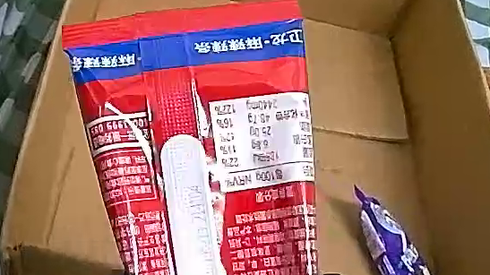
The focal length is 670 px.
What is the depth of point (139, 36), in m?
0.16
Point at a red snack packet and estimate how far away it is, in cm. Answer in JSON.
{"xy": [195, 98], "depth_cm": 15.6}
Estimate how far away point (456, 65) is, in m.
0.46
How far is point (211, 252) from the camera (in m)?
0.15
